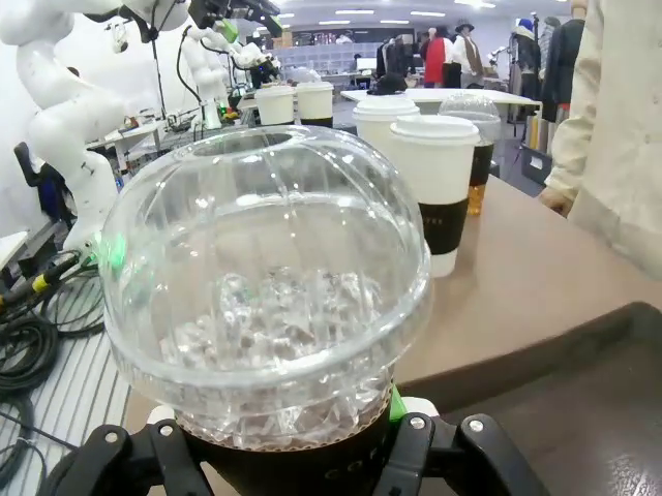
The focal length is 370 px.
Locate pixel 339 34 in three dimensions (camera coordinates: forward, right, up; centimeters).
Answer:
(535.1, 13.7, 362.6)

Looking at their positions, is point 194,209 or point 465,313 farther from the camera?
point 465,313

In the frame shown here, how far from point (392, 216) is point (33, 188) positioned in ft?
13.02

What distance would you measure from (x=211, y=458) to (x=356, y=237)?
0.234 feet

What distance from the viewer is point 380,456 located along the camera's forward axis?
95 mm

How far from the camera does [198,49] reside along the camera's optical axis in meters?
2.02

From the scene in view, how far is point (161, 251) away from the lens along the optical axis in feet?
0.26

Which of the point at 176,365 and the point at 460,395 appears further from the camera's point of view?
the point at 460,395

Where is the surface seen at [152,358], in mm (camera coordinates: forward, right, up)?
(76, -40, -23)

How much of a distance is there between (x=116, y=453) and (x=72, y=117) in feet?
2.56

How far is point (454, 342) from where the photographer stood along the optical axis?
1.020 feet

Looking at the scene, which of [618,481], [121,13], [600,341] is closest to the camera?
[618,481]

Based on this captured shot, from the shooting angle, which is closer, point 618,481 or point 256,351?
point 256,351

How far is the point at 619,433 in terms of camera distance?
0.19 metres

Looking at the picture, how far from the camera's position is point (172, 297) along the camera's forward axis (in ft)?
0.26

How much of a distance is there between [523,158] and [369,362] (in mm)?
3765

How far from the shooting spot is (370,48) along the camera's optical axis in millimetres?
5573

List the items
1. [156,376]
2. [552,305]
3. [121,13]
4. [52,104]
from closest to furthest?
[156,376]
[552,305]
[121,13]
[52,104]

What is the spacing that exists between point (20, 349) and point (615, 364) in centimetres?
86.6

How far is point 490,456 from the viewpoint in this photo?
7.9 centimetres

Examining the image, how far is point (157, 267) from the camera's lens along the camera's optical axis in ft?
0.26

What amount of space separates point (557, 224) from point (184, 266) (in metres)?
0.56

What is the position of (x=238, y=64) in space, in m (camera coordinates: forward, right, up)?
(2.216, -0.618, 1.285)
